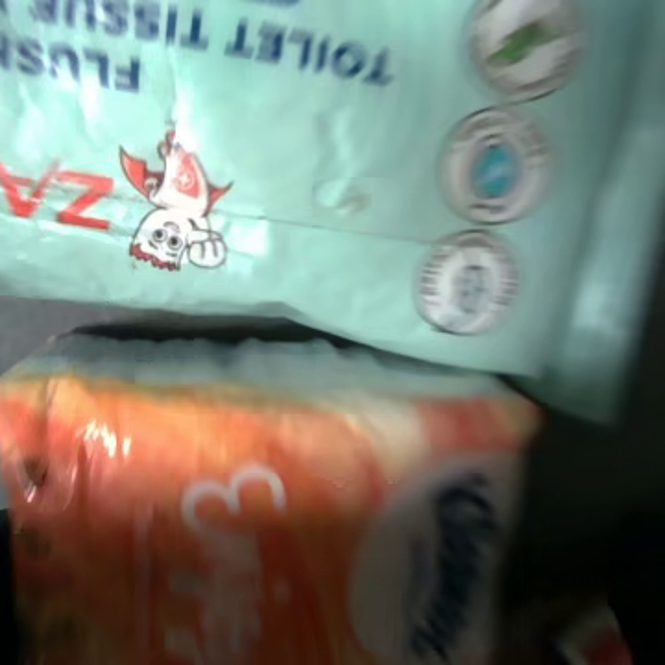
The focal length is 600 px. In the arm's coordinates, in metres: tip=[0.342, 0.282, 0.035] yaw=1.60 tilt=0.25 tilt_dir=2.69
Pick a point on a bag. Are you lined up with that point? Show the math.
Bag: pixel (261, 486)
Going straight down, the gripper lands at: (310, 545)
Offset right in the picture ≈ -0.007 m
Offset up in the picture ≈ 0.018 m
Picture right, in the arm's axes = (cos(yaw), sin(yaw)) = (cos(1.60), sin(1.60)) = (-0.029, 1.000)
Picture up, in the arm's axes = (-sin(yaw), cos(yaw)) = (-1.000, -0.029)
Move = offset right × picture right + offset up × picture up = -0.007 × (-0.029, 1.000) + 0.018 × (-1.000, -0.029) = (-0.018, -0.008) m
Goal = tip + move = (0.342, 0.282) + (-0.018, -0.008) = (0.324, 0.274) m
Length of the move = √((-0.018)² + (-0.008)²) = 0.01970 m
Lined up (within 0.02 m)? 0.01970 < 0.02, so yes
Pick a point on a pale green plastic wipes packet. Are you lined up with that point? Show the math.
Pale green plastic wipes packet: pixel (379, 169)
Going straight down, the gripper lands at: (310, 545)
Offset right in the picture ≈ 0.008 m
Offset up in the picture ≈ 0.057 m
Picture right, in the arm's axes = (cos(yaw), sin(yaw)) = (cos(1.60), sin(1.60)) = (-0.029, 1.000)
Picture up, in the arm's axes = (-sin(yaw), cos(yaw)) = (-1.000, -0.029)
Move = offset right × picture right + offset up × picture up = 0.008 × (-0.029, 1.000) + 0.057 × (-1.000, -0.029) = (-0.057, 0.006) m
Goal = tip + move = (0.342, 0.282) + (-0.057, 0.006) = (0.285, 0.288) m
Length of the move = √((-0.057)² + 0.006²) = 0.057 m
Lined up (within 0.02 m)? 0.057 ≥ 0.02, so no
